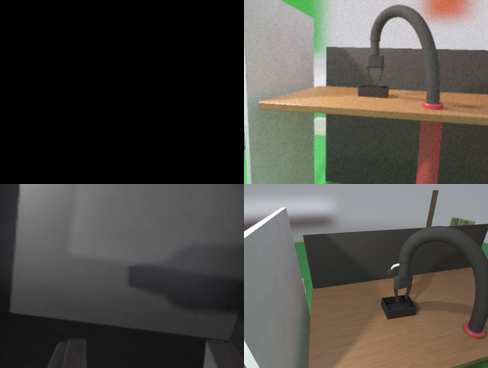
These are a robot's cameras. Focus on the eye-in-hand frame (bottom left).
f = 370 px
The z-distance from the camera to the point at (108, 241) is 20.3 cm.
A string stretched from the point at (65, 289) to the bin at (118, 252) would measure 3.8 cm.
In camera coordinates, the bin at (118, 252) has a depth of 20.6 cm.
